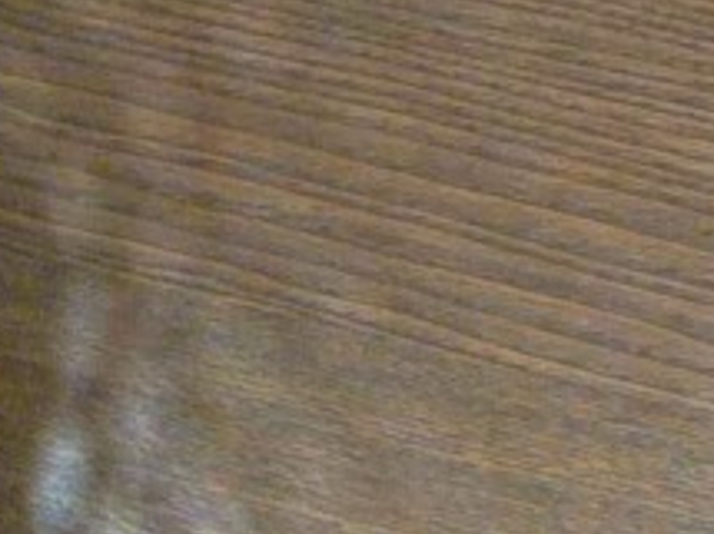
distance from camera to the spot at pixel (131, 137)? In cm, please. 25.8 cm.
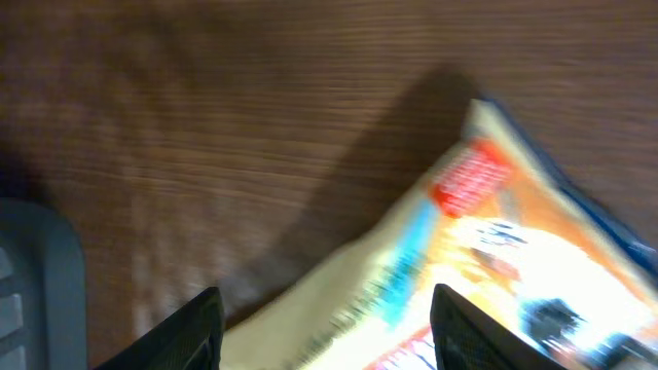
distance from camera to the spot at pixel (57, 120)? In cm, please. 22.0 cm.
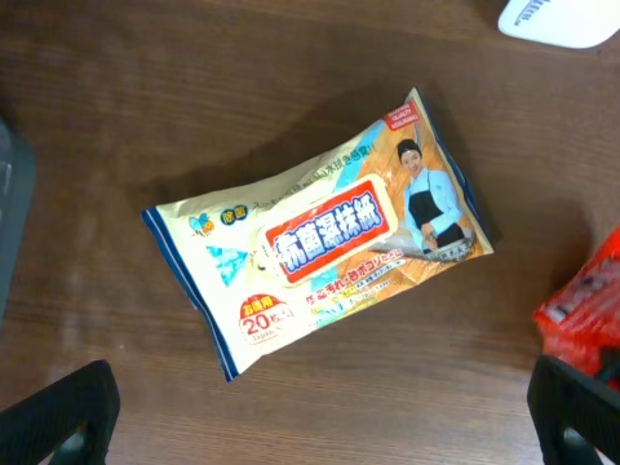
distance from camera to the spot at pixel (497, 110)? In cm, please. 33.7 cm.
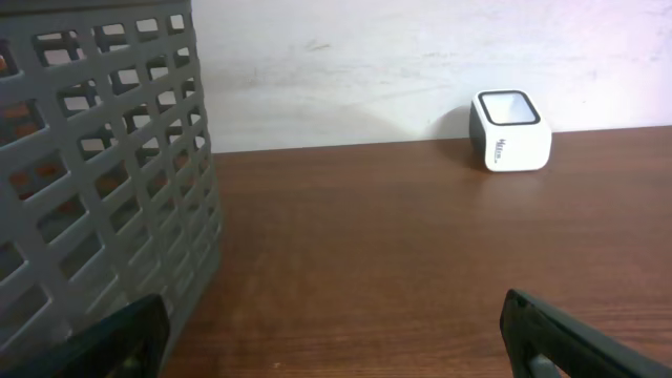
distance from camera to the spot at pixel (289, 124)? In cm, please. 62.0 cm.
